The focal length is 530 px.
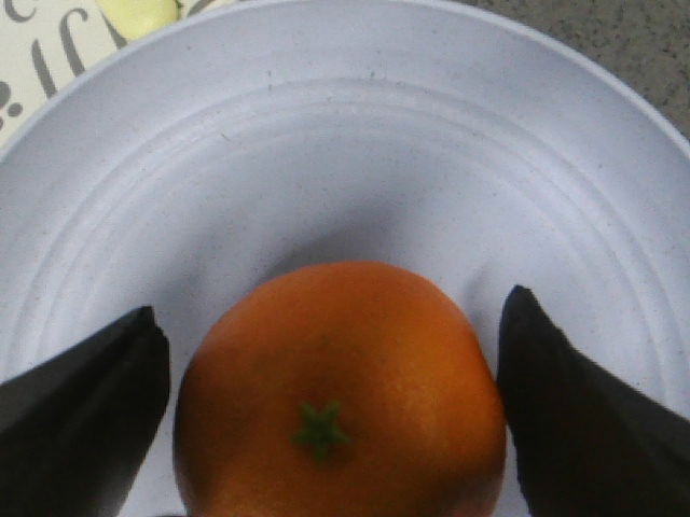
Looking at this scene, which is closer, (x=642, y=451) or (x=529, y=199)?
(x=642, y=451)

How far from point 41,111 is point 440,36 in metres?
0.112

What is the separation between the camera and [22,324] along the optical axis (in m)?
0.149

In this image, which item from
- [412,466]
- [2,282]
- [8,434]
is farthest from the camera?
[2,282]

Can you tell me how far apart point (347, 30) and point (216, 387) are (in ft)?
0.348

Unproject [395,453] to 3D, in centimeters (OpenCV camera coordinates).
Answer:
(0.9, 3.9, 9.3)

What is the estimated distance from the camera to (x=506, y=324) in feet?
0.361

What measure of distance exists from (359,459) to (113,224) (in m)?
0.105

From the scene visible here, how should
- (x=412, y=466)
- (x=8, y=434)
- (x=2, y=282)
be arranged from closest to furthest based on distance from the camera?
1. (x=8, y=434)
2. (x=412, y=466)
3. (x=2, y=282)

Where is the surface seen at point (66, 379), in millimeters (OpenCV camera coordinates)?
(-40, 21, 76)

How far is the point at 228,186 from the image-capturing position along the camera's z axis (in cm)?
16.5

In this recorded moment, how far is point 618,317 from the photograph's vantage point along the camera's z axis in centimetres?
15.2

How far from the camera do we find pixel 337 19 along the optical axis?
15.2cm

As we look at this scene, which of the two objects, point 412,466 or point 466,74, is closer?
point 412,466

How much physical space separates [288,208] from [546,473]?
0.105 m

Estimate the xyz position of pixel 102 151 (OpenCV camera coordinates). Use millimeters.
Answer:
(-70, -24, 154)

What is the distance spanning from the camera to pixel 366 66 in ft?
0.523

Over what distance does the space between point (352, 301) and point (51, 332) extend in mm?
98

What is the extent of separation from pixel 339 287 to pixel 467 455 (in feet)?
0.128

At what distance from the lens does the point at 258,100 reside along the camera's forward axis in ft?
0.530

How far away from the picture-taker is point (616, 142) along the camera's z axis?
14.7 cm

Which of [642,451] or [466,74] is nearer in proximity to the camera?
[642,451]

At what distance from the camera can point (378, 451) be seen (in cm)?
9.3
